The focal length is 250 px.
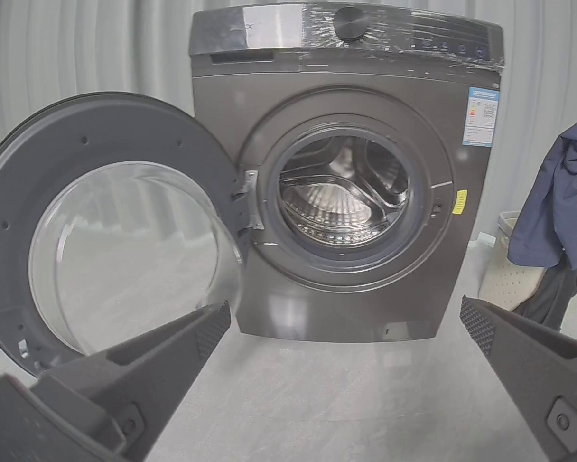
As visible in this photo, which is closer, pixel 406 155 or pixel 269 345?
pixel 406 155

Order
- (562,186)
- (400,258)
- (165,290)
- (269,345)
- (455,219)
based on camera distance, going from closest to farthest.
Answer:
(562,186) < (455,219) < (400,258) < (269,345) < (165,290)

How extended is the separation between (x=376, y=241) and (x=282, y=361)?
44.5 cm

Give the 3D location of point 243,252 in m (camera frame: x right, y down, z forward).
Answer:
(-0.091, 0.044, 0.512)

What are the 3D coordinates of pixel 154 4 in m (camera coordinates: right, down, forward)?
(-0.619, -0.879, 0.707)

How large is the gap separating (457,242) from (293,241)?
372mm

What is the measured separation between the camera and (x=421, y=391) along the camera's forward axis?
555 mm

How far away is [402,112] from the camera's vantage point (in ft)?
1.205

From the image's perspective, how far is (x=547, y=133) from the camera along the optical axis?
69.5 cm

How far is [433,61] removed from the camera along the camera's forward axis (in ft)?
0.976

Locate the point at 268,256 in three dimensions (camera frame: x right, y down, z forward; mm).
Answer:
(-48, 60, 594)

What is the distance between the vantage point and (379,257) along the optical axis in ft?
1.746

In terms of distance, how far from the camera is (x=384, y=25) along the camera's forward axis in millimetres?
288

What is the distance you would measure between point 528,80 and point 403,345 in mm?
1198

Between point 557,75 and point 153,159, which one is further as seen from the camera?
point 557,75

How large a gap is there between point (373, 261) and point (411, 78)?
39.3 centimetres

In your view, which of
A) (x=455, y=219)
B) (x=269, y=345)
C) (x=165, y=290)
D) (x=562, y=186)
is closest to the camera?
(x=562, y=186)

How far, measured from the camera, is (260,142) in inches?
17.98

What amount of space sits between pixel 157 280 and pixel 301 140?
2.976 ft

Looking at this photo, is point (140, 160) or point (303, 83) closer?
point (140, 160)

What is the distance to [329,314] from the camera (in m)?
0.651

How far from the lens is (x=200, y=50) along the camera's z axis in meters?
0.363

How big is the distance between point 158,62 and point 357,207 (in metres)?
1.009
